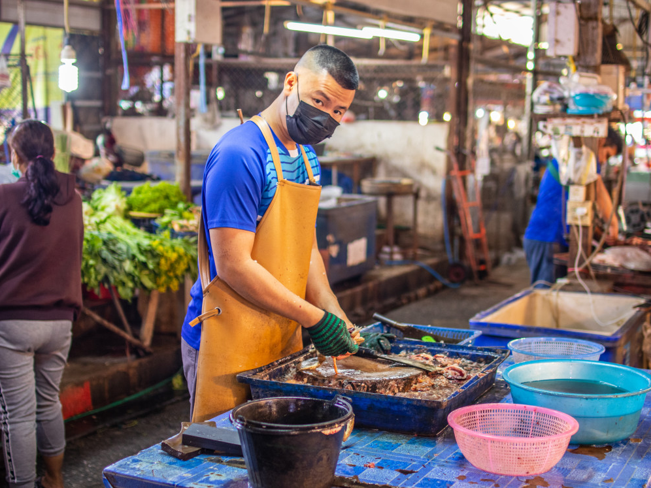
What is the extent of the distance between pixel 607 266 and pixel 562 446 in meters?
3.89

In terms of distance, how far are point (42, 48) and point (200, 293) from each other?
1147 centimetres

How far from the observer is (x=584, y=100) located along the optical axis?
15.0 feet

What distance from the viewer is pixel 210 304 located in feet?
8.09

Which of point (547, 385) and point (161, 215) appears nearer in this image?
point (547, 385)

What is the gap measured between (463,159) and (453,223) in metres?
1.07

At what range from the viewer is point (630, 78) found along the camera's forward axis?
31.4ft

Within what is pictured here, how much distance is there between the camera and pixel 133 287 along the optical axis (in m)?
5.31

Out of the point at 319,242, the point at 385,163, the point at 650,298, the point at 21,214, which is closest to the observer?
the point at 21,214

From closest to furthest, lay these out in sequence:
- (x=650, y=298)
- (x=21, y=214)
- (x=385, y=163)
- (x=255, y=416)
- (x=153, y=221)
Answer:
(x=255, y=416) < (x=21, y=214) < (x=650, y=298) < (x=153, y=221) < (x=385, y=163)

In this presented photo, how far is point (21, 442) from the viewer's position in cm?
365

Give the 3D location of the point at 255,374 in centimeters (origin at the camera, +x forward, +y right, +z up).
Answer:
(239, -24, -45)

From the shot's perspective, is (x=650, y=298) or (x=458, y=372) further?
(x=650, y=298)

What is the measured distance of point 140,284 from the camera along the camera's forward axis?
17.7 ft

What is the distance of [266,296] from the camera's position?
2324 millimetres

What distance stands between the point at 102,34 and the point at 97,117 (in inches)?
60.3

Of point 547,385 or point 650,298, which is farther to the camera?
point 650,298

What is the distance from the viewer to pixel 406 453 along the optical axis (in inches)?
79.6

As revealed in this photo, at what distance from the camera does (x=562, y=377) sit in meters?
2.49

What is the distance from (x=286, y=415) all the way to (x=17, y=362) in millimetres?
2341

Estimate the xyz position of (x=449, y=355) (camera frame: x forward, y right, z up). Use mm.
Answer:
(2736, 493, -442)

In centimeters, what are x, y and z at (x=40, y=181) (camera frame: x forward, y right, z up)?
(361, -148, 32)

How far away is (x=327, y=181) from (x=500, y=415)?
9.54m
